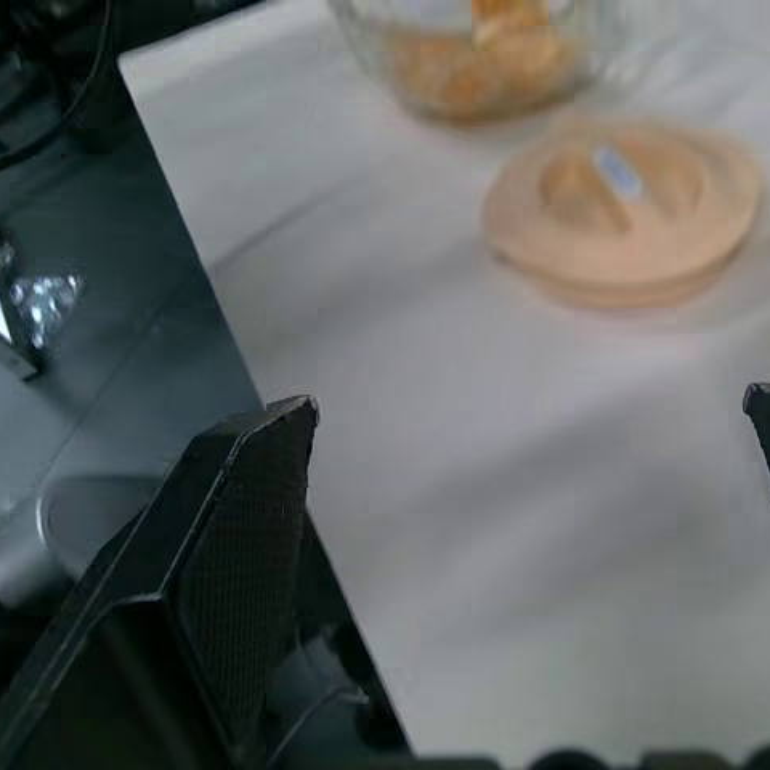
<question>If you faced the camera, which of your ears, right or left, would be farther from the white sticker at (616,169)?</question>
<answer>Right</answer>
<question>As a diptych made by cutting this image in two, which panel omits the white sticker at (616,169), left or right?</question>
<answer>Left</answer>
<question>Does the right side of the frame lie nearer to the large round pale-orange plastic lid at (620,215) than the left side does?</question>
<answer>Yes</answer>
